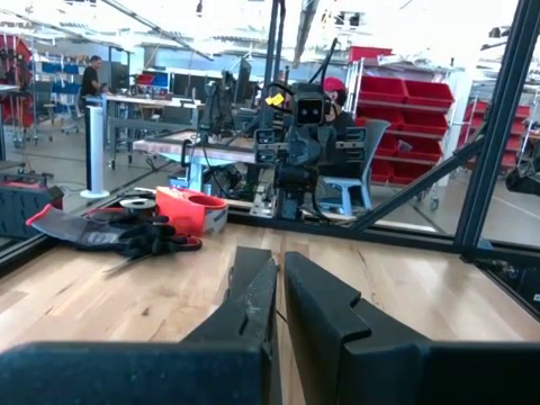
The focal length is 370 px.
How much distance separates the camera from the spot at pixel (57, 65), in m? roughly 4.29 metres
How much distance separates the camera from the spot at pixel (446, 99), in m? roughly 4.03 metres
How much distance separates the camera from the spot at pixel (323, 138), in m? roughly 0.59 metres
